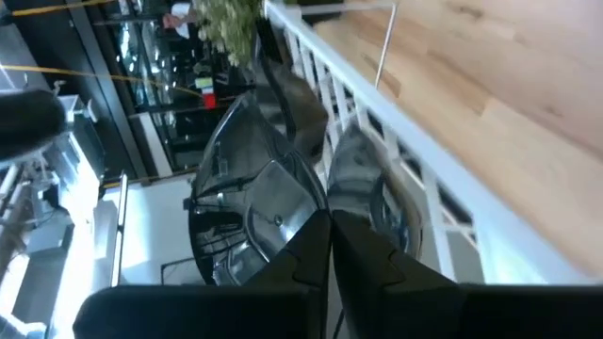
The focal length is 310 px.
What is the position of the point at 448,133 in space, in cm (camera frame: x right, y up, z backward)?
(15.2, 4.1, -31.7)

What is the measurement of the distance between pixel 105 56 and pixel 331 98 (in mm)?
4149

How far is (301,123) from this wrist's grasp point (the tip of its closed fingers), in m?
0.124

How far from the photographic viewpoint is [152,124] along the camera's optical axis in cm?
395.9

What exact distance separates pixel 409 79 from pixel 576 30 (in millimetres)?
171

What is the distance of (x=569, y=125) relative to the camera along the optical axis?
8.34 inches

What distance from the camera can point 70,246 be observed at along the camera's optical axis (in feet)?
9.846

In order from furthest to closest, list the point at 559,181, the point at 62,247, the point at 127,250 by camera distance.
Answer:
the point at 127,250, the point at 62,247, the point at 559,181

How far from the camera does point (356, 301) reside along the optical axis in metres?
0.076

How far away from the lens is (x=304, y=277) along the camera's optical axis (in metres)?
0.061

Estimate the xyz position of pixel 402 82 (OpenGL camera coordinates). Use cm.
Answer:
(12.1, 11.1, -37.1)

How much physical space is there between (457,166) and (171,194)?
174.50 inches

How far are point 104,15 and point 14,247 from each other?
8.201ft

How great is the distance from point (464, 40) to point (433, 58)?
41 mm

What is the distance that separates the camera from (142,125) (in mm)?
3927

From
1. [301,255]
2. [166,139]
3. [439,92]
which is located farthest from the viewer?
[166,139]

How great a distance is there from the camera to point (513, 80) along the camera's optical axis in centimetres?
24.2

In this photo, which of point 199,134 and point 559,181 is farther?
point 199,134

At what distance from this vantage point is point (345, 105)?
20.6 centimetres

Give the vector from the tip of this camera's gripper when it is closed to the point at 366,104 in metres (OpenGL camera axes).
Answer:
(0.027, 0.059, -0.067)

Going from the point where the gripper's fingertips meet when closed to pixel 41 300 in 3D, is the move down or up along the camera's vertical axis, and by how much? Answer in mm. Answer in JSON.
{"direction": "down", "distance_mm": 1100}

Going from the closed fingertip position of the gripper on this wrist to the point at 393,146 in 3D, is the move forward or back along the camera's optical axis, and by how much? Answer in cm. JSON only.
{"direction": "forward", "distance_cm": 5.0}

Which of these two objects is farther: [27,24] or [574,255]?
[27,24]

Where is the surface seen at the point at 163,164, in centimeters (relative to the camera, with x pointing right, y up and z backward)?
(-196.1, 12.1, -426.0)

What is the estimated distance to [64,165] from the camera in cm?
345.2

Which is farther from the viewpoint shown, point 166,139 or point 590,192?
point 166,139

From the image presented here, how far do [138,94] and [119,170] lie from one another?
3.624 feet
